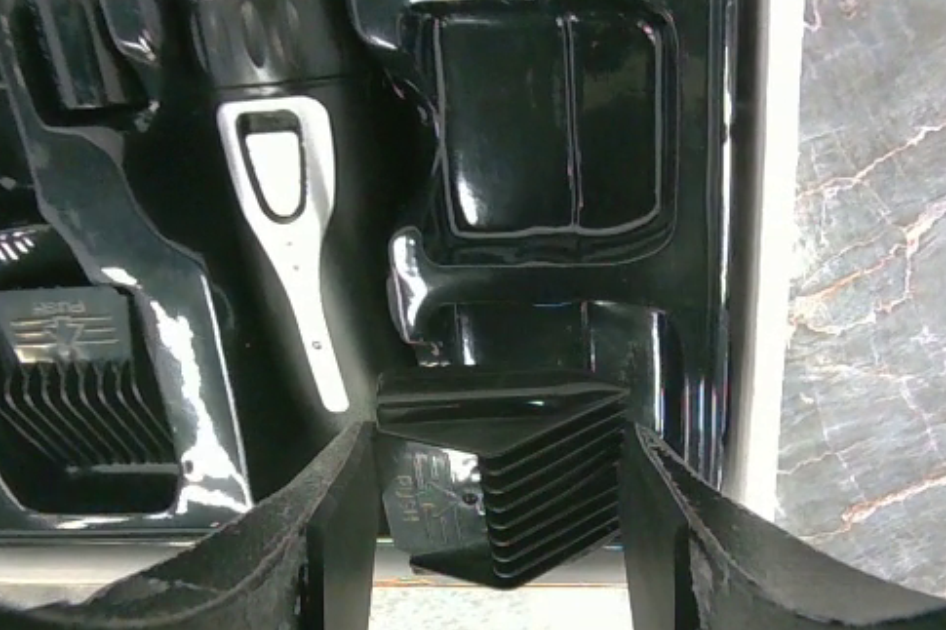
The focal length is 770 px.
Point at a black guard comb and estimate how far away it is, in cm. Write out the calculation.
Pixel: (517, 494)
Edges: (496, 586), (502, 375)
Span in the image = √((502 - 496)² + (586 - 375)²) = 211 px
Real span ≈ 4.2 cm
Distance from the camera = focal length · real span / span in the image = 770 · 4.2 / 211 = 15.3 cm
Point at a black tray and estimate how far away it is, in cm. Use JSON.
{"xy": [673, 158], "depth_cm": 15.1}
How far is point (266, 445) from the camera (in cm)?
18.6
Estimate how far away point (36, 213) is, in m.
0.184
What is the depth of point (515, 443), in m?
0.135
